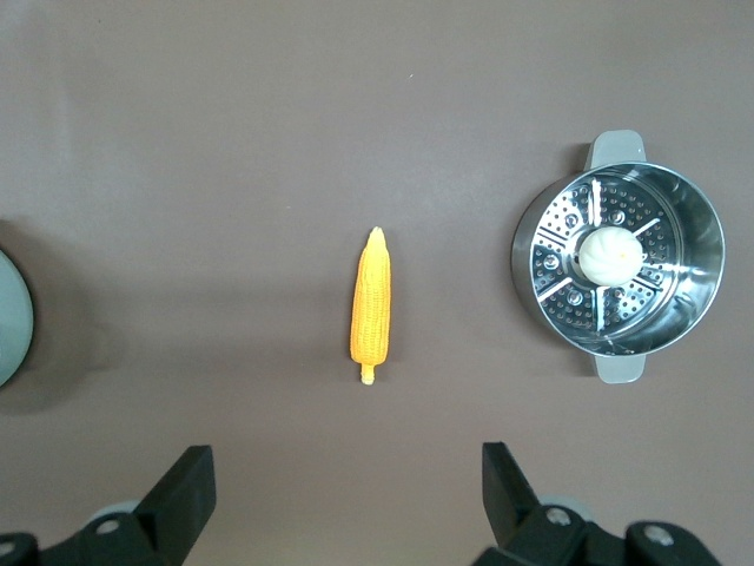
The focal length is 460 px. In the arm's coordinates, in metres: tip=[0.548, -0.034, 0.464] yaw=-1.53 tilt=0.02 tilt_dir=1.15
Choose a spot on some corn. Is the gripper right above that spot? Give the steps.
Corn: at (370, 323)
Going straight down, the gripper lands at: (373, 295)
Gap right in the picture ≈ -0.004 m
Gap up in the picture ≈ -0.036 m
Picture right, in the arm's axes = (cos(yaw), sin(yaw)) = (cos(-1.53), sin(-1.53)) = (0.041, -0.999)
Picture up, in the arm's axes = (-sin(yaw), cos(yaw)) = (0.999, 0.041)
Move = gap right × picture right + gap up × picture up = -0.004 × (0.041, -0.999) + (-0.036) × (0.999, 0.041) = (-0.036, 0.003) m
New position = tip + move = (0.548, -0.034) + (-0.036, 0.003) = (0.512, -0.031) m
Distance to move = √((-0.036)² + 0.003²) = 0.036 m
Lined up (within 0.02 m)? 0.036 ≥ 0.02, so no
